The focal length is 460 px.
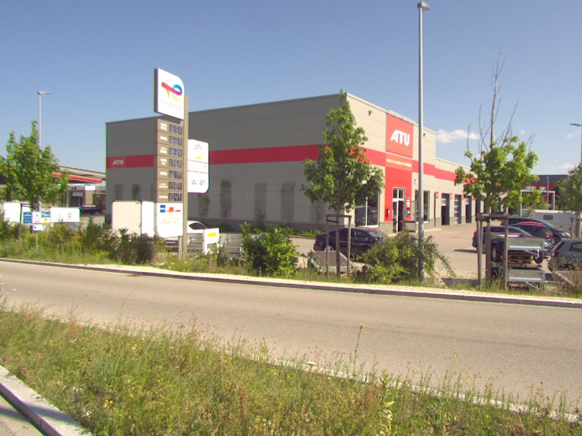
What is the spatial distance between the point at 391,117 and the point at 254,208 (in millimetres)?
12295

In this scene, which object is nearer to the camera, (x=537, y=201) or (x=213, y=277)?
(x=537, y=201)

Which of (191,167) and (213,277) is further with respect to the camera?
(191,167)

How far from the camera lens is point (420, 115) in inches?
481

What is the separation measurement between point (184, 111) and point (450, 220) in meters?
40.7

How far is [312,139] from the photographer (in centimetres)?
2980

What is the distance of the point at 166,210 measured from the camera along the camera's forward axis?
51.2 feet

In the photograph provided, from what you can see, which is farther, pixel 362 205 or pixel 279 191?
pixel 279 191

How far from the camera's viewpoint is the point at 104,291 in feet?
33.1

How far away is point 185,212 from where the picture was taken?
649 inches

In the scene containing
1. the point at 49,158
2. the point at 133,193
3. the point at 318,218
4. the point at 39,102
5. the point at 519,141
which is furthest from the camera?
the point at 133,193

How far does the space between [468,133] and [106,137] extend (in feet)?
127

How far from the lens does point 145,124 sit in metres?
39.7

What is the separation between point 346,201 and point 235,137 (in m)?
22.0

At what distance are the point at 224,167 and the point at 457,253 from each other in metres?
18.6

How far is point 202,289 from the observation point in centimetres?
1028

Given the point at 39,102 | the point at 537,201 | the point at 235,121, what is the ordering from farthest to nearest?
the point at 235,121 → the point at 39,102 → the point at 537,201

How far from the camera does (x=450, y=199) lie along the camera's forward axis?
5006 cm

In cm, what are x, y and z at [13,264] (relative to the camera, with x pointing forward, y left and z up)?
(1661, 944, -153)

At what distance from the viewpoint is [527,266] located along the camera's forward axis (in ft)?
45.3

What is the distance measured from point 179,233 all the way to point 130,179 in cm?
2704

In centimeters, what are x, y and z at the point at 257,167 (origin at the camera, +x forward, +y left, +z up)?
(3257, 226, 349)

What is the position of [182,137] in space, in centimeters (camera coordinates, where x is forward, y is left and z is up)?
(1620, 373, 272)
